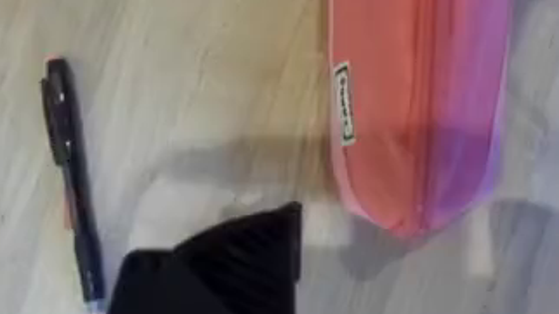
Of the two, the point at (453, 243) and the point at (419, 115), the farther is the point at (453, 243).
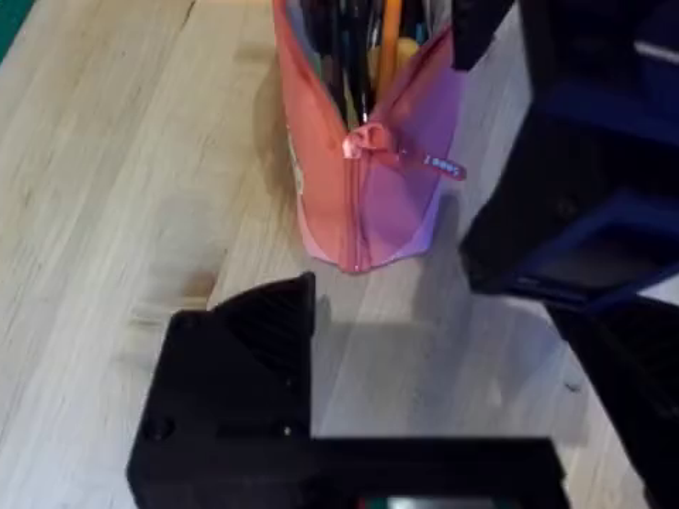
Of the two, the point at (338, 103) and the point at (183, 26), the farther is the point at (183, 26).
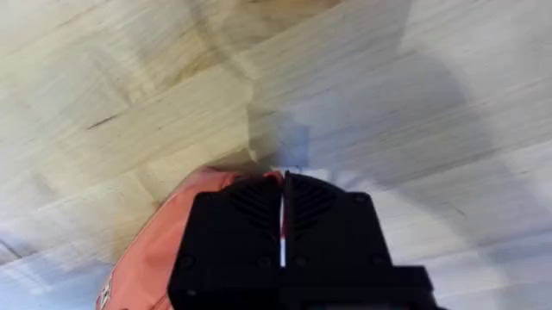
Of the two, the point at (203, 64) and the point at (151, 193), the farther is the point at (151, 193).
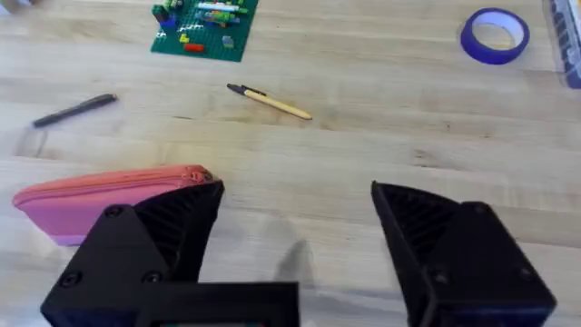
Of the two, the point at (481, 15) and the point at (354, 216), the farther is the point at (481, 15).
